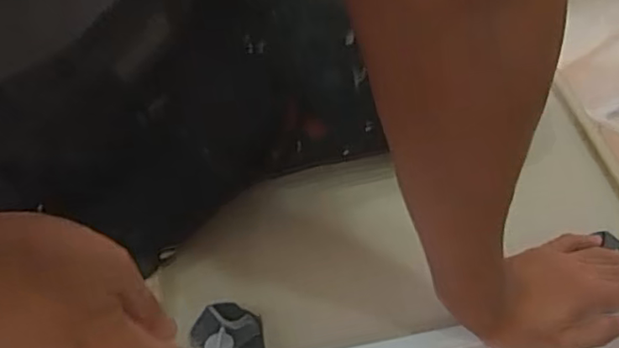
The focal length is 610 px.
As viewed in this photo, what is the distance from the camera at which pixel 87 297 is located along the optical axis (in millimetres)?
309

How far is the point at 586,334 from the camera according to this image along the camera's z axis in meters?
0.404

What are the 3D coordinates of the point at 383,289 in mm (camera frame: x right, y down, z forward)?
(64, 100, 514)

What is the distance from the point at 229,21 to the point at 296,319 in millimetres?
238

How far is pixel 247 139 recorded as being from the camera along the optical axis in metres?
0.523

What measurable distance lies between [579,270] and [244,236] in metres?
0.292

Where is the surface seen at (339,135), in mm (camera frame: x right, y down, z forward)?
(29, -31, 542)

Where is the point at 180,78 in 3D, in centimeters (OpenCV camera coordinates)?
(-9.3, -6.9, 50.3)

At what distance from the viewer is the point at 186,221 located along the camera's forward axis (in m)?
0.514

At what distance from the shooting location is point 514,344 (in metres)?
0.401

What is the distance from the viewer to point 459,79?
0.252m

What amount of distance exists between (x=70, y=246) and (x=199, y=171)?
0.213m

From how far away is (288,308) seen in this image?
514mm

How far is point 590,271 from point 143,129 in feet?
1.176

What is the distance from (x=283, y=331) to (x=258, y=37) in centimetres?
23.2

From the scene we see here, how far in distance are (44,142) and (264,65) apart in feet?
0.560

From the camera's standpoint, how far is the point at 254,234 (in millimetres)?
567

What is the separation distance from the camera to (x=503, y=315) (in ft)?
1.321
